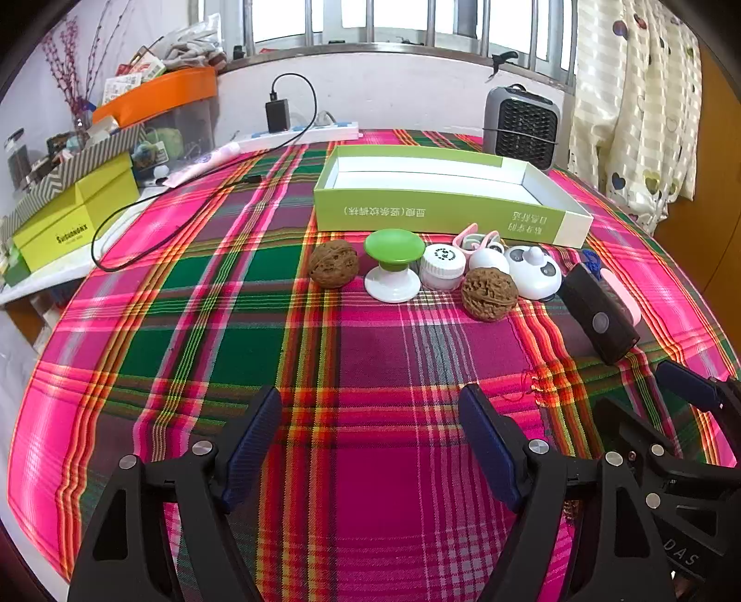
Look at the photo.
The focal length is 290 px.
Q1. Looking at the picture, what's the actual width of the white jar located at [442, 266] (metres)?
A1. The white jar located at [442, 266]: about 0.027 metres.

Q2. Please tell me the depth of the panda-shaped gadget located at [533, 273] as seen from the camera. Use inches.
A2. 6.2 inches.

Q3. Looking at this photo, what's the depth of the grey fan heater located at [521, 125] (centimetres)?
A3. I'd estimate 28.8 centimetres.

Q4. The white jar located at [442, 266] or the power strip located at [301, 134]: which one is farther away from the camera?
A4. The power strip, by depth.

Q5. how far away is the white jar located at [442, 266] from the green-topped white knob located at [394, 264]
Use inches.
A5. Just about 1.1 inches.

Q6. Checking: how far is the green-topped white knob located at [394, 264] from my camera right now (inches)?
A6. It's 5.9 inches away.

